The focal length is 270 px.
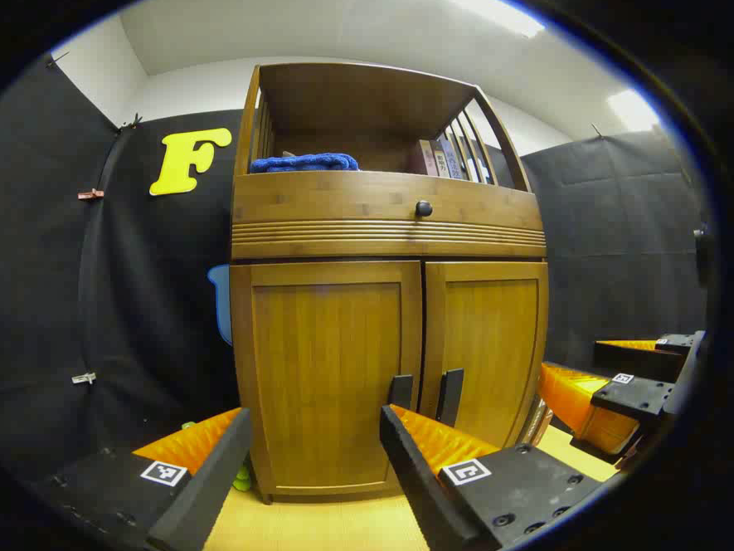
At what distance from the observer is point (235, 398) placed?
70.2cm

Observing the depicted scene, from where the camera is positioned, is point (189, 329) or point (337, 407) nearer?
point (337, 407)

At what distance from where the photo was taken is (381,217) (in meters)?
0.389

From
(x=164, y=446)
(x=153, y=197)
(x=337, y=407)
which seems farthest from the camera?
(x=153, y=197)

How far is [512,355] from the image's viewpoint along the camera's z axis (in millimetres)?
424

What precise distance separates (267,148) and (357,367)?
0.634 m

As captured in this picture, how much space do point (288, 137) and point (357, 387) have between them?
0.867 meters

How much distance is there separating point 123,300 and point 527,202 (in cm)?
114.3

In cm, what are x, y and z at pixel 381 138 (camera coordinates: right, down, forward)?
(7.7, -55.4, 83.5)

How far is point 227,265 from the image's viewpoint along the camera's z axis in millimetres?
714

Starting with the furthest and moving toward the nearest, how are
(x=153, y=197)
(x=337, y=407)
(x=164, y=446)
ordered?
(x=153, y=197) > (x=337, y=407) > (x=164, y=446)

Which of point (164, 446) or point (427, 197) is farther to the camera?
point (427, 197)

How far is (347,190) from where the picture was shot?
38.5cm

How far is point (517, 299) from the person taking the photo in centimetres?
43.3

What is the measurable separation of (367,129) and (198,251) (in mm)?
729

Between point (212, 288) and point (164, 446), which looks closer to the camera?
point (164, 446)

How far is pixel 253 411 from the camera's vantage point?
329 millimetres

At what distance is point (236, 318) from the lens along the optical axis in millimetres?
333

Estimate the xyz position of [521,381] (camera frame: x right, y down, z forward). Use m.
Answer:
(0.319, 0.226, 0.424)

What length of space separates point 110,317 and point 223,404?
20.42 inches

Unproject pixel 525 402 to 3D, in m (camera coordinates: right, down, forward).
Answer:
(0.351, 0.286, 0.425)

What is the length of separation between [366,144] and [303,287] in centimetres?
71.6

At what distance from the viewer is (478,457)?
72mm
